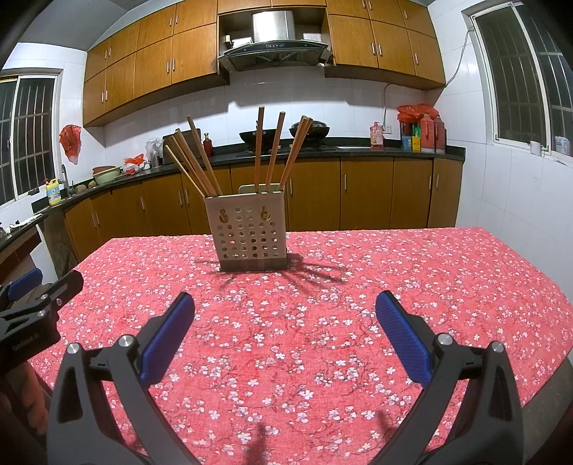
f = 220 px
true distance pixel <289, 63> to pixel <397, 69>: 94 cm.
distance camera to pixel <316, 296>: 32 cm.
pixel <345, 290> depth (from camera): 32 cm.
